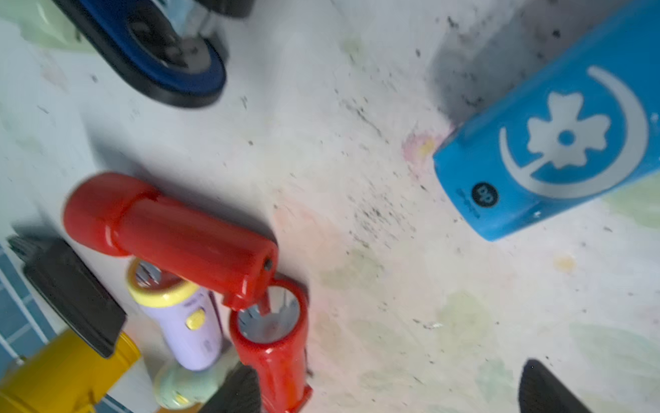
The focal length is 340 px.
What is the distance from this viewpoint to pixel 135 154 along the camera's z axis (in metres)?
0.24

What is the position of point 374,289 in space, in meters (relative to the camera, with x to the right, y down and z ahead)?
(0.027, 0.044, 0.196)

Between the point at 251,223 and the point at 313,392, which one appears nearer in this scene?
the point at 251,223

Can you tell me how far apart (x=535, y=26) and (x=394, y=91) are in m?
0.05

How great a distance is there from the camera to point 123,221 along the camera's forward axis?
0.21 meters

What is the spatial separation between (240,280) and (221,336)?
0.526 ft

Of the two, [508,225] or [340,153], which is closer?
[508,225]

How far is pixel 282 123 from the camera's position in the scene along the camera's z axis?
0.531 ft

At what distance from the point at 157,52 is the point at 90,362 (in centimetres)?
46.0

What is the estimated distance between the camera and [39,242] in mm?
397

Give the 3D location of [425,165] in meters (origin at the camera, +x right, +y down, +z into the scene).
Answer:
(0.040, -0.016, 0.136)

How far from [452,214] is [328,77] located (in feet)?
0.25

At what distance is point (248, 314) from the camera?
20.7cm

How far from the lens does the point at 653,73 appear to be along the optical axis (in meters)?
0.06

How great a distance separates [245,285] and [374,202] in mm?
84

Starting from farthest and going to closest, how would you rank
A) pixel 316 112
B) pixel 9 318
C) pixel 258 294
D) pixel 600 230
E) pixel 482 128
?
pixel 9 318 → pixel 258 294 → pixel 316 112 → pixel 600 230 → pixel 482 128

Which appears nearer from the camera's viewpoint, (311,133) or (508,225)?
(508,225)

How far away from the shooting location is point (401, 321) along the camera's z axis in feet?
0.66

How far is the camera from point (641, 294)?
117 millimetres

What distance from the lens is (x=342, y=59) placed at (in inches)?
5.04

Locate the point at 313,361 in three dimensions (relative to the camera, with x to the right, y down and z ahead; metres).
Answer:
(-0.011, 0.115, 0.285)

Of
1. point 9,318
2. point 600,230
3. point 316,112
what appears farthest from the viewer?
point 9,318

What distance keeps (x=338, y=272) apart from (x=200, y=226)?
82 millimetres
